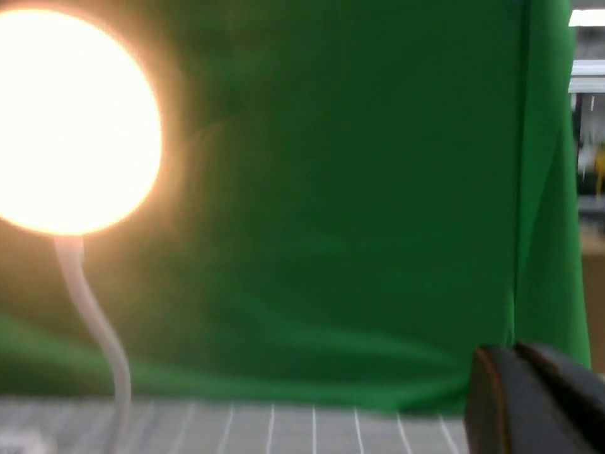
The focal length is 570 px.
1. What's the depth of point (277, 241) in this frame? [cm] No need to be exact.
It's about 55 centimetres away.
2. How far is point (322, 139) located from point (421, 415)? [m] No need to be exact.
About 0.34 metres apart.
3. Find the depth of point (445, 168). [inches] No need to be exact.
The camera is 20 inches from point (445, 168).
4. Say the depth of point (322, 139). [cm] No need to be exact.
51 centimetres.
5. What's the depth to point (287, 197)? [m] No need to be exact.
About 0.53 metres from the camera.
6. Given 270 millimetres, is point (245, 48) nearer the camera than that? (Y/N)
N
